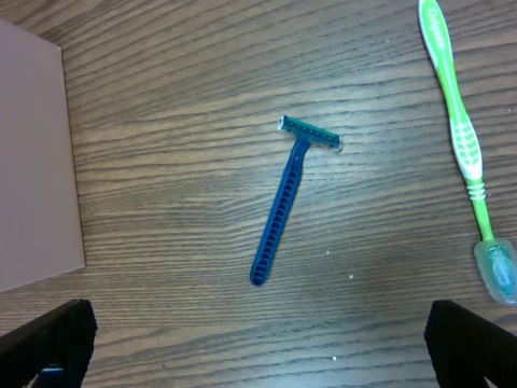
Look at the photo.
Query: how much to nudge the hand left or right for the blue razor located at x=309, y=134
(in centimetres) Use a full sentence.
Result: Relative to the jaws, the side-to-side position of the blue razor located at x=309, y=134 is 3.4 cm right.
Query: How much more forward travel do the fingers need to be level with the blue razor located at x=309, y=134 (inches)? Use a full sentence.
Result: The axial distance from the jaws to the blue razor located at x=309, y=134 is 5.9 in.
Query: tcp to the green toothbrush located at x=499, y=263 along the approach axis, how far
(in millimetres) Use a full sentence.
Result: The axial distance from the jaws to the green toothbrush located at x=499, y=263 is 86 mm.
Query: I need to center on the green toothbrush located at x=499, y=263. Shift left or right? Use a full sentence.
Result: Compared with the jaws, the green toothbrush located at x=499, y=263 is off to the right.
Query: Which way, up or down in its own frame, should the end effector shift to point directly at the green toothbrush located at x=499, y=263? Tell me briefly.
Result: You'd move down.
